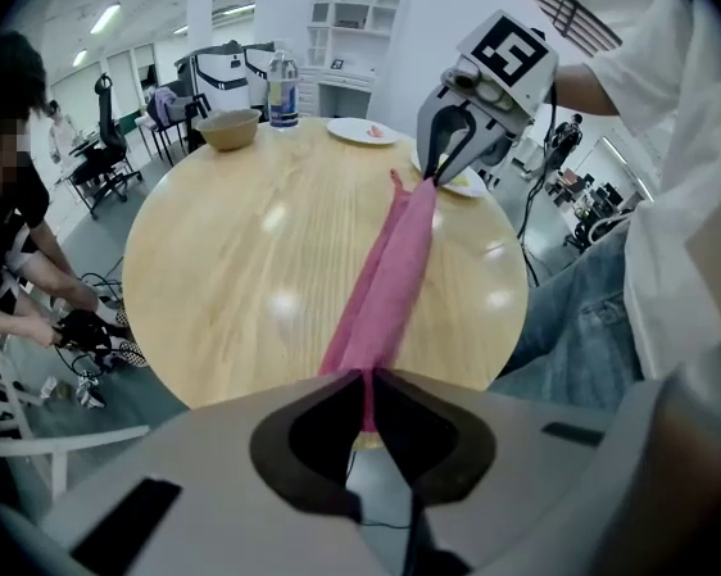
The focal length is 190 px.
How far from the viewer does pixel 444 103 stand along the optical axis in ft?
0.49

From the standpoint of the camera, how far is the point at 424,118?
0.562 feet

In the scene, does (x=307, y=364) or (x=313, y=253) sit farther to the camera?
(x=313, y=253)

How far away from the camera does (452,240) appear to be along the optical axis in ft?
0.75

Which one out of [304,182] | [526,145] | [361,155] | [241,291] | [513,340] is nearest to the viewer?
[241,291]

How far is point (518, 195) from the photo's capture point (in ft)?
7.29

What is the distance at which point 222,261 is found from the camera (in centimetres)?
16.5

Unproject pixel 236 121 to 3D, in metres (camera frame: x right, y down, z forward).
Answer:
(-0.238, -0.311, 0.254)

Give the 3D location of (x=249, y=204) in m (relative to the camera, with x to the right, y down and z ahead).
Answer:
(-0.135, -0.099, 0.203)

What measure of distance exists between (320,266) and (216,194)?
0.603 feet

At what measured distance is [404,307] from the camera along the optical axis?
0.16 m

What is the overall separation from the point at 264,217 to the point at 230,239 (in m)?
0.04

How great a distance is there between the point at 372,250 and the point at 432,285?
0.07 m

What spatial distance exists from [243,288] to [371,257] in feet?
0.41

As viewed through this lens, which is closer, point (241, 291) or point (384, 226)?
point (241, 291)

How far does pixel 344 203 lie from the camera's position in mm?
227

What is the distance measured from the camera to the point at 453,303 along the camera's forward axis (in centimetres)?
18.5

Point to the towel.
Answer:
[394,270]
